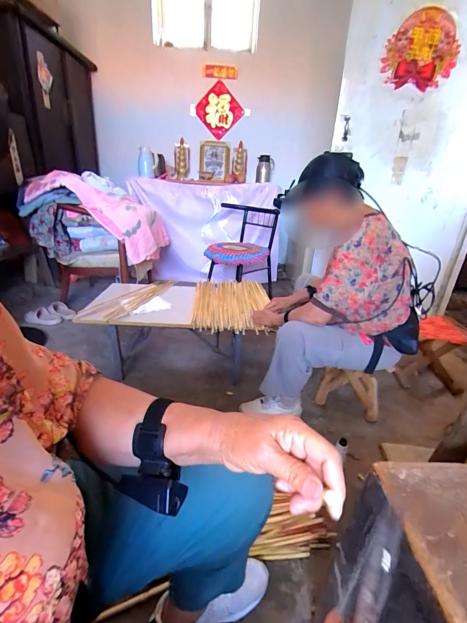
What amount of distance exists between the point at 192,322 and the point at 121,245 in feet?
2.836

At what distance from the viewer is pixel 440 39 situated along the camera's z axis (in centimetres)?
143.0

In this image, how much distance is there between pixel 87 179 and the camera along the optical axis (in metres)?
1.763

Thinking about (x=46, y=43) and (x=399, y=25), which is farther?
(x=46, y=43)

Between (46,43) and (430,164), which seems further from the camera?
(46,43)

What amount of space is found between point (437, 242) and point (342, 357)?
3.812 ft

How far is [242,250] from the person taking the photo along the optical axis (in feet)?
6.426

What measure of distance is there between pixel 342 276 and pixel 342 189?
30.5cm

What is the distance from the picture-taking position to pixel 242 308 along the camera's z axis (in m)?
1.348

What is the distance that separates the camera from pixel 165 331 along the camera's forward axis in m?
1.684

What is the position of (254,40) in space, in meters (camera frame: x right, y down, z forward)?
(0.157, -2.009, 2.200)

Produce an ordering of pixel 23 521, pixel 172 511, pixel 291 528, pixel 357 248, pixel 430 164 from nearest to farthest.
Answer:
pixel 23 521
pixel 172 511
pixel 291 528
pixel 357 248
pixel 430 164

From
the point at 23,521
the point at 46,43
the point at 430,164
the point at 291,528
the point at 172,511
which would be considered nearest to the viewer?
the point at 23,521

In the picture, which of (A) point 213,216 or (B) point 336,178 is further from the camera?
(A) point 213,216

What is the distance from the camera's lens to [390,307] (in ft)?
3.080

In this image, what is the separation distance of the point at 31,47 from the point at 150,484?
2574 mm

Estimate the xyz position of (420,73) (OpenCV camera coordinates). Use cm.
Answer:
(89.8, -114.2, 142.5)

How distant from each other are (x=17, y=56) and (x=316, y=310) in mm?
2403

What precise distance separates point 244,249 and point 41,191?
120.6 cm

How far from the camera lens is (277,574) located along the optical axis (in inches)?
28.19

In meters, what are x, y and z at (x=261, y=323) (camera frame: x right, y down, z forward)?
(0.108, 0.047, 1.161)

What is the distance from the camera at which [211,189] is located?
2.454m

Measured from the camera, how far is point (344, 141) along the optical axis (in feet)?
4.992
